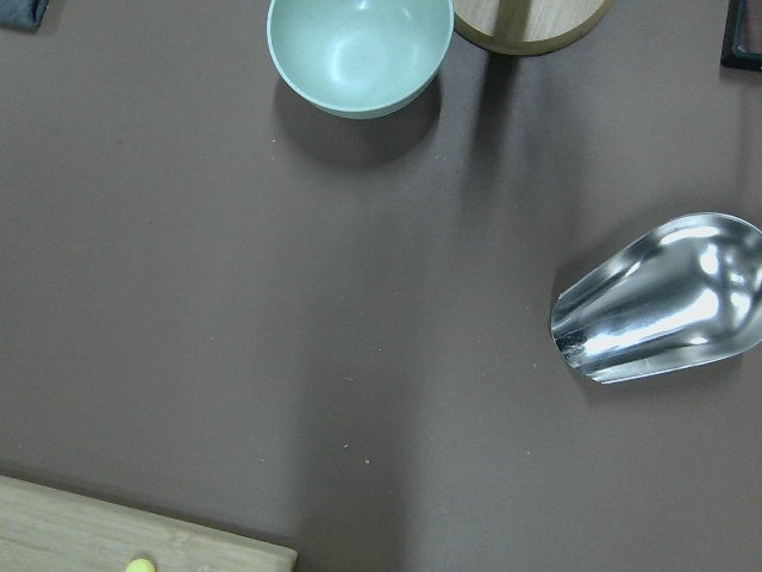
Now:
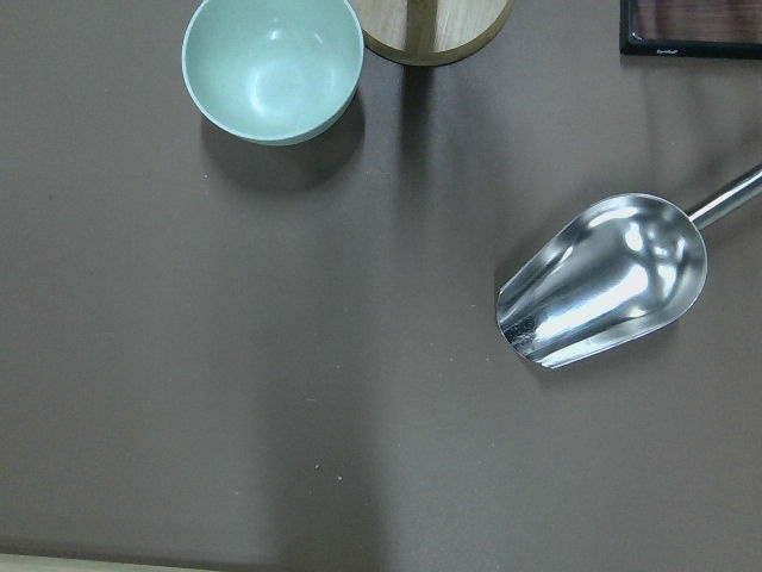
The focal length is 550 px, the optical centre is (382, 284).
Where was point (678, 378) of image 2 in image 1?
[733, 414]
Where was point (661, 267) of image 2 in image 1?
[735, 295]
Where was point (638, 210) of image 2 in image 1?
[719, 231]
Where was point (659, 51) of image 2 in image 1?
[760, 68]
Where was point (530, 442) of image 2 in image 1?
[567, 456]
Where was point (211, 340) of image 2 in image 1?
[258, 305]
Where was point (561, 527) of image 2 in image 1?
[587, 547]
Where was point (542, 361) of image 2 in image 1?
[592, 375]
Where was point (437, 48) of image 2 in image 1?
[527, 37]
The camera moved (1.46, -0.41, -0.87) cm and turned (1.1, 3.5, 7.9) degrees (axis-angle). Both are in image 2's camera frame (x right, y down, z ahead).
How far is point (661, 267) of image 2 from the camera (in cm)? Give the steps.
Same point in image 1: (735, 295)
Lens distortion: small
With the camera's turn undone = (735, 295) rotated by (-1.1, -3.5, -7.9) degrees = (688, 260)
Parallax in x = 688 - 661 = 27 px
Pixels from centre = 688 - 382 = 306 px
Depth = (focal length · move right - pixels from centre · move ahead) / parallax = (550 · 1.46 - 306 · (-0.87)) / 27 = (803 - (-266.22)) / 27 = 1069.22 / 27 = 39.6 cm
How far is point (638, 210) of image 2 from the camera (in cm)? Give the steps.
Same point in image 1: (719, 231)
Lens distortion: small
With the camera's turn undone = (719, 231) rotated by (-1.1, -3.5, -7.9) degrees = (665, 201)
Parallax in x = 665 - 638 = 27 px
Pixels from centre = 665 - 382 = 283 px
Depth = (focal length · move right - pixels from centre · move ahead) / parallax = (550 · 1.46 - 283 · (-0.87)) / 27 = (803 - (-246.21)) / 27 = 1049.21 / 27 = 38.9 cm
